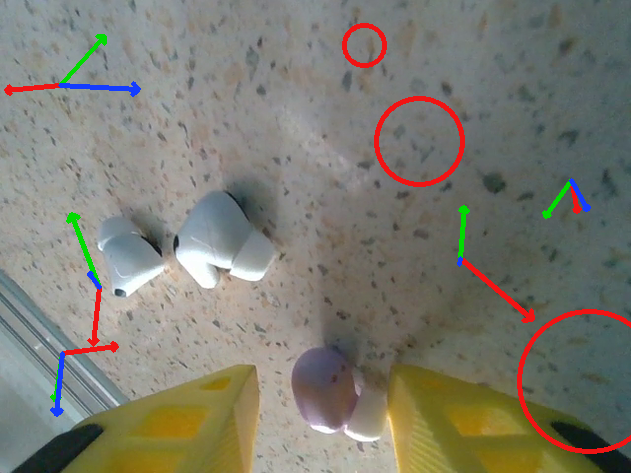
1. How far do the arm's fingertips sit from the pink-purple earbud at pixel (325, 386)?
3 millimetres
